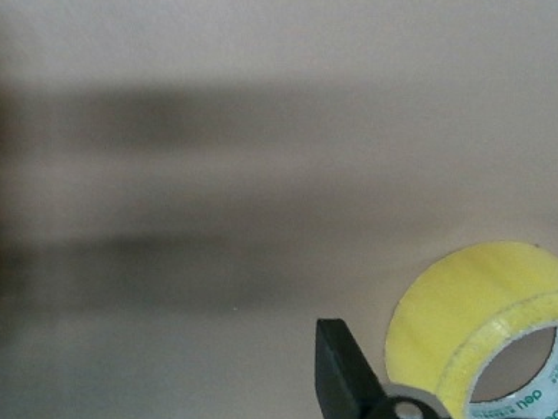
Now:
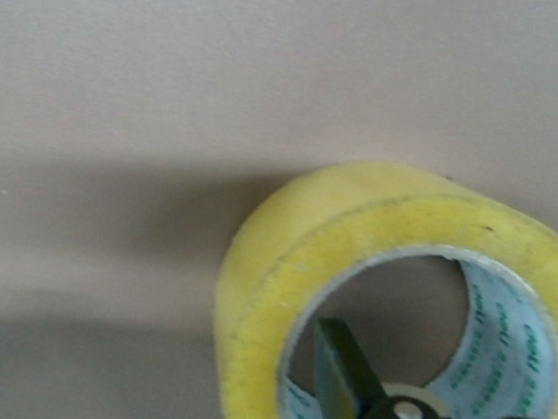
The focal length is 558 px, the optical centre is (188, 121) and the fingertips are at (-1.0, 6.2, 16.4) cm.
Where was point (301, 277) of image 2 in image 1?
[474, 354]
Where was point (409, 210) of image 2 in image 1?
[538, 303]
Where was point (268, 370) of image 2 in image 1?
[458, 411]
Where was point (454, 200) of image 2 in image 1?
out of view
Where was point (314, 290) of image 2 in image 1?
[482, 360]
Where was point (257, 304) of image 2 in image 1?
[448, 375]
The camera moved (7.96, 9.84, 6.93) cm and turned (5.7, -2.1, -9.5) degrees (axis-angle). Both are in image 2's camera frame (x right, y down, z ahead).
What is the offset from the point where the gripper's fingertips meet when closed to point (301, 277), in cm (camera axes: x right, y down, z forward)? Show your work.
Same point in image 1: (474, 354)
Lens distortion: small
Without the rotation = (474, 354) rotated by (-5.7, 2.1, 9.5) degrees = (466, 478)
Parallax in y = 478 - 277 = 201 px
Pixels from centre = 478 - 121 = 357 px
Depth = (focal length * move down - pixels from centre * move ahead) / parallax = (558 * 9.84 - 357 * 6.93) / 201 = (5490.72 - 2474.01) / 201 = 3016.71 / 201 = 15.0 cm
Right of the camera = (x - centre x) * depth / focal length = (301 - 188) * 15.0 / 558 = 3.0 cm
Down from the camera = (y - centre y) * depth / focal length = (277 - 121) * 15.0 / 558 = 4.2 cm
From the fingertips = (right, down, depth) - fingertips = (3.0, 4.2, 15.0) - (-1.0, 6.2, 16.4) = (4.0, -2.0, -1.4) cm
Between the fingers? no
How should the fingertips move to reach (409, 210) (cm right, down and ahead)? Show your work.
Same point in image 1: (538, 303)
Lens distortion: small
Without the rotation = (538, 303) rotated by (-5.7, 2.1, 9.5) degrees = (541, 434)
Parallax in y = 434 - 210 = 224 px
Pixels from centre = 434 - 121 = 313 px
Depth = (focal length * move down - pixels from centre * move ahead) / parallax = (558 * 9.84 - 313 * 6.93) / 224 = (5490.72 - 2169.09) / 224 = 3321.63 / 224 = 14.8 cm
Right of the camera = (x - centre x) * depth / focal length = (409 - 188) * 14.8 / 558 = 5.9 cm
Down from the camera = (y - centre y) * depth / focal length = (210 - 121) * 14.8 / 558 = 2.4 cm
From the fingertips = (right, down, depth) - fingertips = (5.9, 2.4, 14.8) - (-1.0, 6.2, 16.4) = (6.9, -3.8, -1.6) cm
Between the fingers? no
